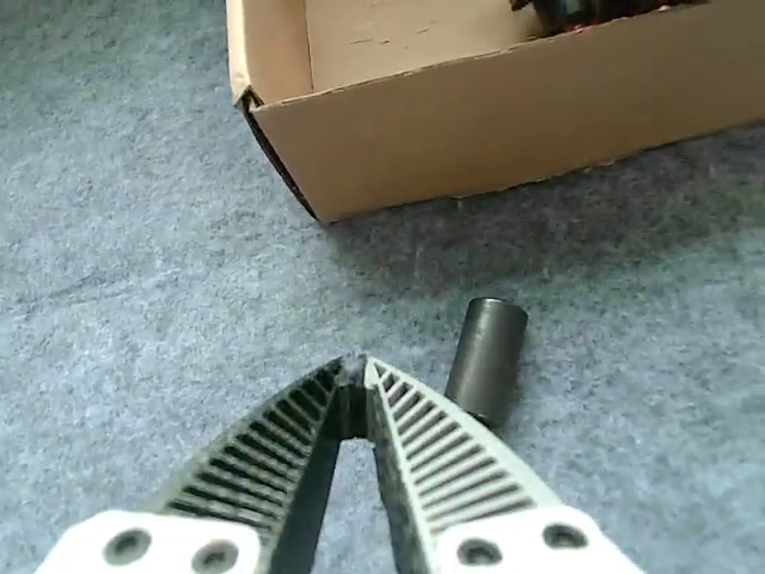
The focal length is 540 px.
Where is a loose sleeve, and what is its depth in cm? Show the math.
Position in the image: (488, 355)
Edge pixels: (456, 353), (517, 370)
Apparent span = √((517 - 456)² + (370 - 353)²) = 63 px
Physical span ≈ 1.7 cm
Distance = focal length · physical span / apparent span = 540 · 1.7 / 63 = 14.6 cm
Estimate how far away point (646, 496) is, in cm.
13.7
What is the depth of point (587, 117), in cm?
15.4
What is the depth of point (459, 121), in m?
0.14
